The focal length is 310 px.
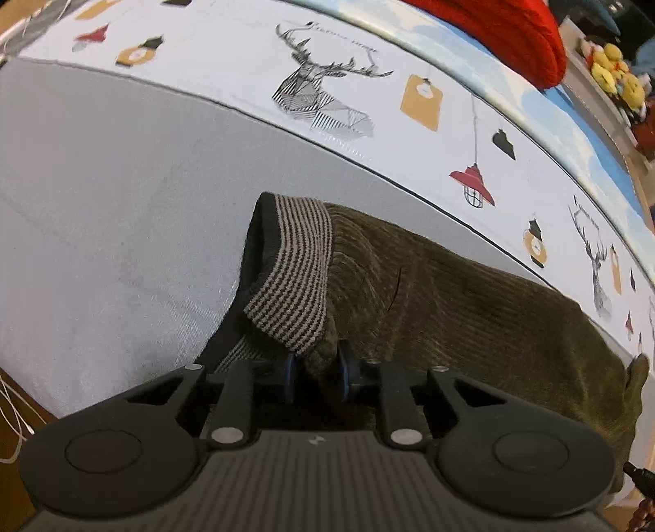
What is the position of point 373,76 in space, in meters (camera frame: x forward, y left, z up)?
(0.360, -0.076, 0.278)

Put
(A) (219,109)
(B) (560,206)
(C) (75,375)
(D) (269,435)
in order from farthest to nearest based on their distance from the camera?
(B) (560,206) > (A) (219,109) > (C) (75,375) > (D) (269,435)

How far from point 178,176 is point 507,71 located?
76.4 centimetres

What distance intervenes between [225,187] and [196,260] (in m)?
0.07

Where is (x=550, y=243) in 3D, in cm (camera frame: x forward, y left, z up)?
(37.8, -36.4, 4.7)

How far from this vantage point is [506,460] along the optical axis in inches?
1.81

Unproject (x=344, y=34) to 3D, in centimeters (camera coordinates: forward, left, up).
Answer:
(37.9, -4.0, 38.7)

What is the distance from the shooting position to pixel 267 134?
0.28 m

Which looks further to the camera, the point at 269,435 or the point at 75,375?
the point at 75,375

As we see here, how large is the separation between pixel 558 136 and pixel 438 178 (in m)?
0.53

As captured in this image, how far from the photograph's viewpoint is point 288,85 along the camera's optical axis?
312mm

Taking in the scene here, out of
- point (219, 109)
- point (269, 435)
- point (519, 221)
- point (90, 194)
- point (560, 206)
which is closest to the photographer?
point (269, 435)

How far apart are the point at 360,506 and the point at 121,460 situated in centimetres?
4.9

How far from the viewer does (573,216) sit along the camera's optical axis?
433 millimetres

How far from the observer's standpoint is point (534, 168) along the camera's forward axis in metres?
0.43

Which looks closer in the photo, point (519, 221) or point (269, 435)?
point (269, 435)

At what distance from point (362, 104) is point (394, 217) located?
160 millimetres

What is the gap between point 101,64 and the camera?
0.820 feet

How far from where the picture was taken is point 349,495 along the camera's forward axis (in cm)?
4.4

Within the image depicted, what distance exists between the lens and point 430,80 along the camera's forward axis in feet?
1.31

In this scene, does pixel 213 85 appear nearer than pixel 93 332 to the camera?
No

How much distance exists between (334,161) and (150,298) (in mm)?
216

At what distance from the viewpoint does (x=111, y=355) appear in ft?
0.63
